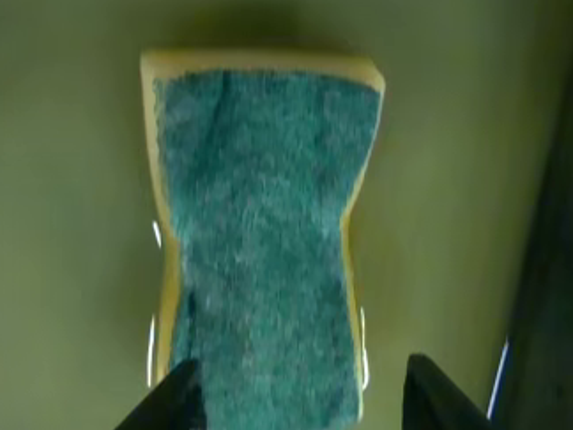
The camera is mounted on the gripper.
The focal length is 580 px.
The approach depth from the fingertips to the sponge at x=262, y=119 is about 1.7 inches.
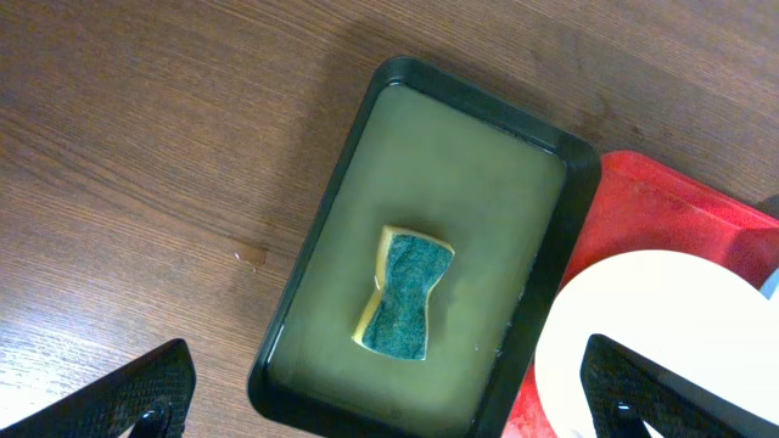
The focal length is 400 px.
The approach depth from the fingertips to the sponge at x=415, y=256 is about 7.0 inches.
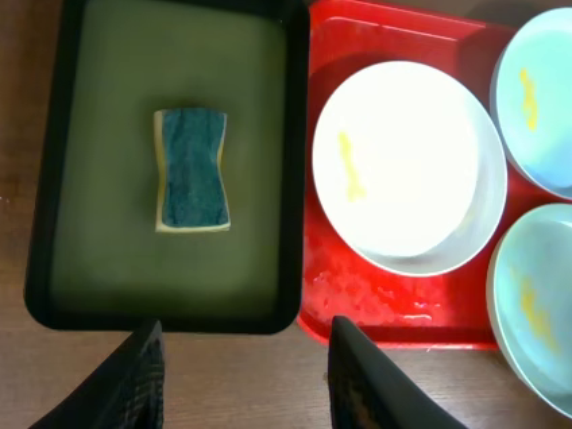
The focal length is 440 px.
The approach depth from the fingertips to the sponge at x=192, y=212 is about 8.2 inches.
